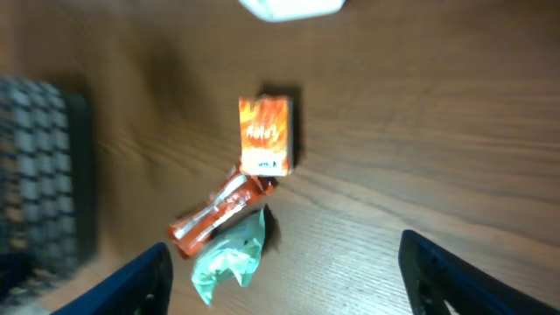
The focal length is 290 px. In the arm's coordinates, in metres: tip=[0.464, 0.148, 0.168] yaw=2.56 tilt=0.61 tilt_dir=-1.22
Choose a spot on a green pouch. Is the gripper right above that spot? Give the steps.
Green pouch: at (228, 259)
Spot straight below the gripper: (378, 182)
Error right in the image ≈ -0.137 m
Error up in the image ≈ -0.086 m
Image right, in the arm's axes = (cos(yaw), sin(yaw)) = (cos(2.56), sin(2.56)) = (-0.836, 0.549)
Image up, in the arm's axes = (-sin(yaw), cos(yaw)) = (-0.549, -0.836)
Move = error right × image right + error up × image up = -0.137 × (-0.836, 0.549) + (-0.086) × (-0.549, -0.836) = (0.162, -0.003) m
New position = tip + move = (0.464, 0.148) + (0.162, -0.003) = (0.626, 0.145) m
Length of the move = √(0.162² + (-0.003)²) = 0.162 m
Lined up (within 0.02 m)? 0.162 ≥ 0.02, so no
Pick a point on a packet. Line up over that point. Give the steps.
Packet: at (265, 113)
Spot straight below the gripper: (378, 182)
Error right in the image ≈ -0.098 m
Error up in the image ≈ 0.061 m
Image right, in the arm's axes = (cos(yaw), sin(yaw)) = (cos(2.56), sin(2.56)) = (-0.836, 0.549)
Image up, in the arm's axes = (-sin(yaw), cos(yaw)) = (-0.549, -0.836)
Move = error right × image right + error up × image up = -0.098 × (-0.836, 0.549) + 0.061 × (-0.549, -0.836) = (0.048, -0.105) m
New position = tip + move = (0.464, 0.148) + (0.048, -0.105) = (0.512, 0.043) m
Length of the move = √(0.048² + (-0.105)²) = 0.115 m
Lined up before moving (within 0.02 m)? 0.115 ≥ 0.02, so no
